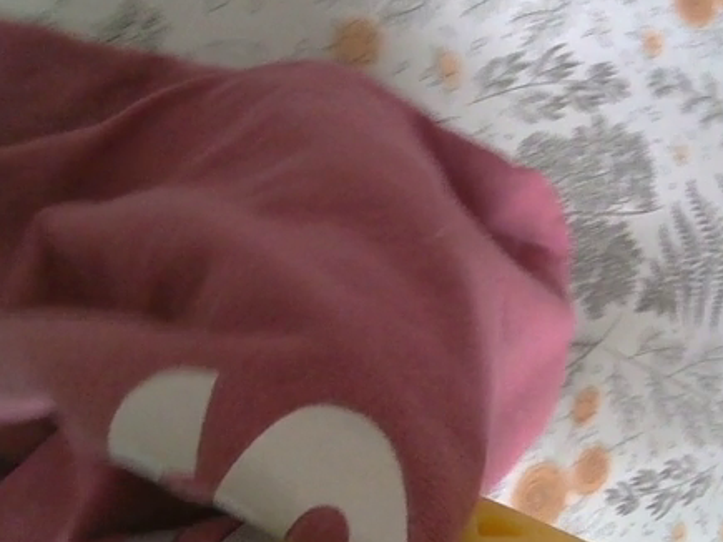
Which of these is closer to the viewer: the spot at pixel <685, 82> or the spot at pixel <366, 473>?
the spot at pixel <366, 473>
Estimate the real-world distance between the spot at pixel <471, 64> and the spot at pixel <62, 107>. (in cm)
17.0 cm
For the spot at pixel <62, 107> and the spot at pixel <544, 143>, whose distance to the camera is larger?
the spot at pixel <544, 143>
